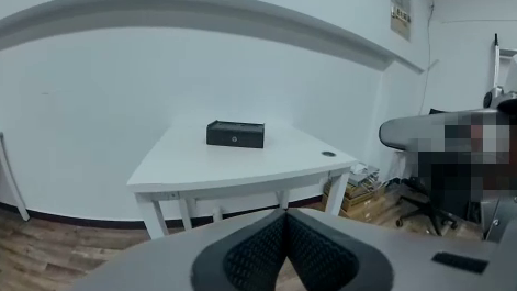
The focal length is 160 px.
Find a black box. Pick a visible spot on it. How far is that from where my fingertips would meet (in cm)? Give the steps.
Where the fingertips would meet: at (295, 205), depth ≈ 11.0 cm
Black box: at (235, 135), depth ≈ 68.3 cm
Forward = object depth - fingertip depth = 68.3 - 11.0 = 57.3 cm
Right of the fingertips ≈ -21.2 cm
Down from the fingertips ≈ -2.7 cm
Distance = √(forward² + right² + down²) = √(57.3² + (-21.2)² + (-2.7)²) = 61.2 cm
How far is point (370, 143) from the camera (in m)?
1.698
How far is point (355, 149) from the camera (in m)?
1.612
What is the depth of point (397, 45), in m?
1.318
